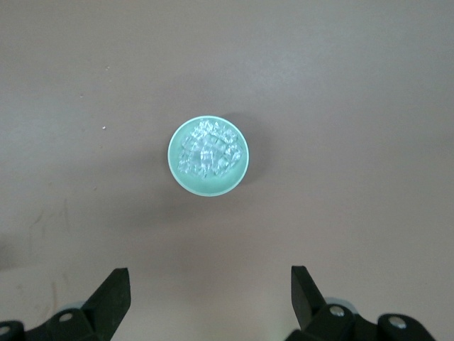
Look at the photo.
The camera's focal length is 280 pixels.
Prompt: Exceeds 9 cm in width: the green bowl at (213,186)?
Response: yes

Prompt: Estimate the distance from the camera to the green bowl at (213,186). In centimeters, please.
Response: approximately 48.5 cm

